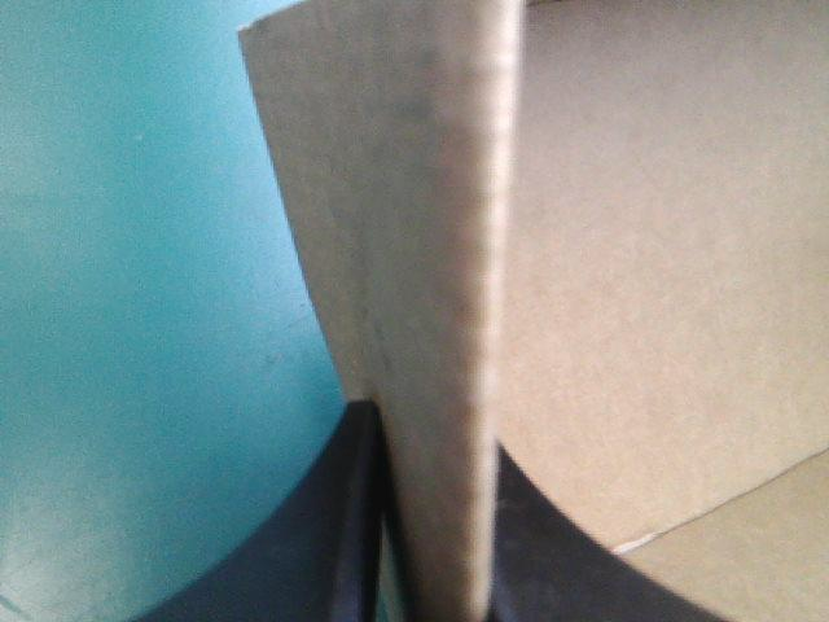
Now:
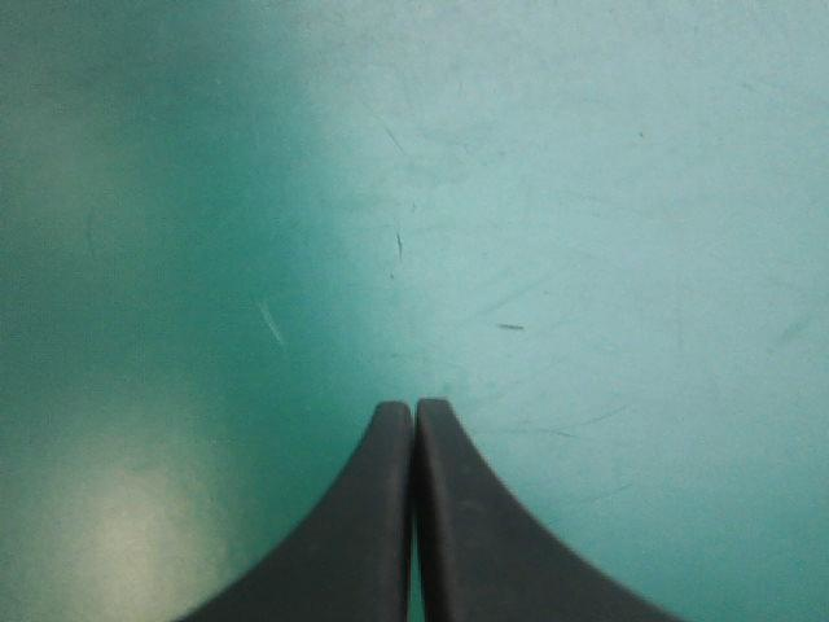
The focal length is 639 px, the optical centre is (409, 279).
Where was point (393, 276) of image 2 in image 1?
out of view
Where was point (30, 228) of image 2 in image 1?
out of view
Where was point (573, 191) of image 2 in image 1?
out of view
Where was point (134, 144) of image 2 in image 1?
out of view
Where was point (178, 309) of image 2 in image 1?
out of view
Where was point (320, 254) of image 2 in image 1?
out of view
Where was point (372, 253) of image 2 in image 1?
out of view
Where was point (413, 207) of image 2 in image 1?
out of view
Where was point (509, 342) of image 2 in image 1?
out of view
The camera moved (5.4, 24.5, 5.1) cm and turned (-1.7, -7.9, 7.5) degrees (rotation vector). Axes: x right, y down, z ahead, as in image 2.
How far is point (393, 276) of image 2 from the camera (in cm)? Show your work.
Match in image 1: out of view, so can't triangulate
Depth by eye ~ 23.7 cm
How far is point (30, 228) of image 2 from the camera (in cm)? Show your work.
Match in image 1: out of view, so can't triangulate
Depth by eye ~ 24.1 cm
